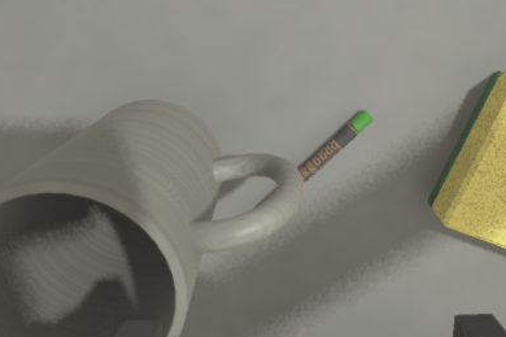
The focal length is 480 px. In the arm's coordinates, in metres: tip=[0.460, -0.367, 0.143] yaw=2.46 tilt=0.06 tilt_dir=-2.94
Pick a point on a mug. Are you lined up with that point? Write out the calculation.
Mug: at (87, 254)
Going straight down, the gripper lands at: (292, 192)
Offset right in the picture ≈ -0.086 m
Offset up in the picture ≈ -0.009 m
Picture right, in the arm's axes = (cos(yaw), sin(yaw)) = (cos(2.46), sin(2.46)) = (-0.777, 0.630)
Picture up, in the arm's axes = (-sin(yaw), cos(yaw)) = (-0.630, -0.777)
Move = offset right × picture right + offset up × picture up = -0.086 × (-0.777, 0.630) + (-0.009) × (-0.630, -0.777) = (0.072, -0.047) m
Target = tip + move = (0.460, -0.367) + (0.072, -0.047) = (0.532, -0.414) m
Distance to move = √(0.072² + (-0.047)²) = 0.086 m
Lined up (within 0.02 m)? 0.086 ≥ 0.02, so no
